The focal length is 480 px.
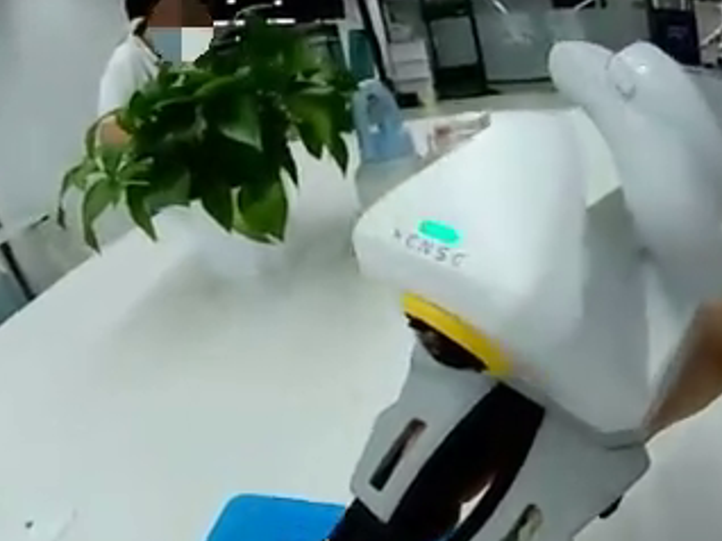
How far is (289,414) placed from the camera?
36.1 cm

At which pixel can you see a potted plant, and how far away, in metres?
(207, 137), 0.493 metres

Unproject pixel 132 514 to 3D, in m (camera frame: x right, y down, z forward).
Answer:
(-0.166, 0.175, 0.285)

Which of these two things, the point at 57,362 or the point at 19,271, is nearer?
the point at 57,362

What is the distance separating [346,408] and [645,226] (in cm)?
31.3

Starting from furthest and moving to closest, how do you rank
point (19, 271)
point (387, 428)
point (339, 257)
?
point (19, 271)
point (339, 257)
point (387, 428)

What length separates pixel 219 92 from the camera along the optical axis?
477 millimetres

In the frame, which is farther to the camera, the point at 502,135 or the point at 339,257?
the point at 339,257

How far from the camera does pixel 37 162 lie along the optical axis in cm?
235.7

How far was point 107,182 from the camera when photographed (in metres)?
0.486

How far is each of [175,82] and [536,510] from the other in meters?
0.564

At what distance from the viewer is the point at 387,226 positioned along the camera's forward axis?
94 mm

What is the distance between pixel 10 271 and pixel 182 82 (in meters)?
3.395

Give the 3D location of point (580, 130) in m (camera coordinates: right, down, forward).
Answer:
(0.043, -0.028, 0.084)

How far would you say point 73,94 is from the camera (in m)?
2.428

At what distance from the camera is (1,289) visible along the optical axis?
2.755 m

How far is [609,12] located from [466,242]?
20.390 ft

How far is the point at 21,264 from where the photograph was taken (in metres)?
2.889
